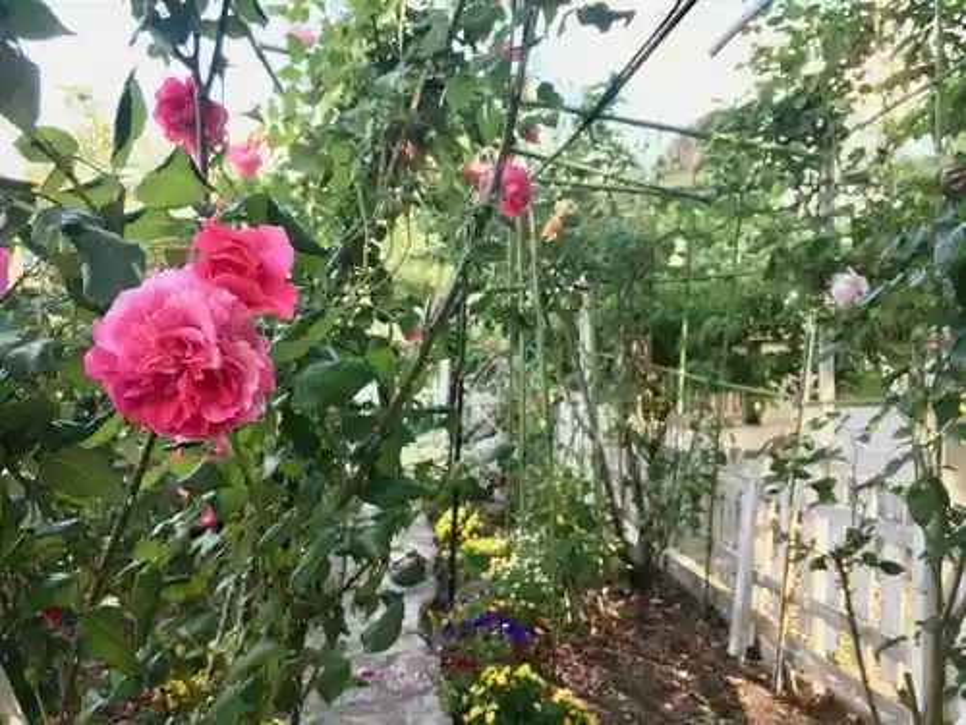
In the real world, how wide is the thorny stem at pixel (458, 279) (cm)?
1.6 centimetres

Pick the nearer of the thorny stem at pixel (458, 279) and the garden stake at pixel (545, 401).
the thorny stem

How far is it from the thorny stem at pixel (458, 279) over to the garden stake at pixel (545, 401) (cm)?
256.8 centimetres

